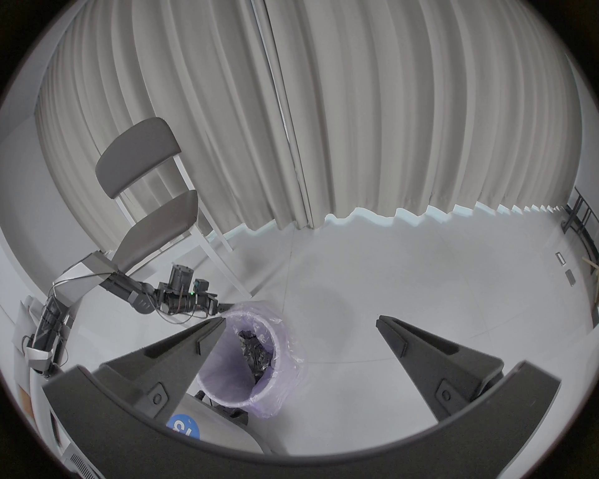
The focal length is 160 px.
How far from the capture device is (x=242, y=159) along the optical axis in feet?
2.422

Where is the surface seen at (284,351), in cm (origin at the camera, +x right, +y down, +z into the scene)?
(-3.1, 24.6, 31.1)

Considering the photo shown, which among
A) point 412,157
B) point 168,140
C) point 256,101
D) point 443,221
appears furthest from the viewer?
point 443,221

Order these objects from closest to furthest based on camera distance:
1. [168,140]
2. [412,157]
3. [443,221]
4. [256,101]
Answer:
[168,140]
[256,101]
[412,157]
[443,221]

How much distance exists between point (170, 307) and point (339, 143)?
80.0 cm

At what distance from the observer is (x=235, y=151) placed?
69.8 centimetres

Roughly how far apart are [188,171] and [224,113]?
356 mm

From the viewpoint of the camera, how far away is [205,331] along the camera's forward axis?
65mm

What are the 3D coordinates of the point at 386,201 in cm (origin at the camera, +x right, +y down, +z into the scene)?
(45.2, -19.2, 75.9)

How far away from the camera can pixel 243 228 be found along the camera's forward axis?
106.7cm

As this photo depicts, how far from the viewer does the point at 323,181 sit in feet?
2.453

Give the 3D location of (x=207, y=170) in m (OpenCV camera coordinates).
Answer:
(-0.511, -0.386, 0.791)

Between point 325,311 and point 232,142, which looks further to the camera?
point 232,142

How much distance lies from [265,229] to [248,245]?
160 millimetres

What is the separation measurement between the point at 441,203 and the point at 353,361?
93.0 centimetres

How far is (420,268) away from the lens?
589 mm

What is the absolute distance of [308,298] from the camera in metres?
0.622

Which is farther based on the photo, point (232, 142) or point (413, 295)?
point (232, 142)

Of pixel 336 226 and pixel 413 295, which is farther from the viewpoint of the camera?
pixel 336 226

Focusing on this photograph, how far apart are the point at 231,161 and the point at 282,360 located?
81.6 centimetres

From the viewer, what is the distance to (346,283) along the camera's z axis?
63.1 cm

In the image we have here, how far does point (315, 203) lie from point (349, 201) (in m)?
0.191

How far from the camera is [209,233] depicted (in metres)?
1.065
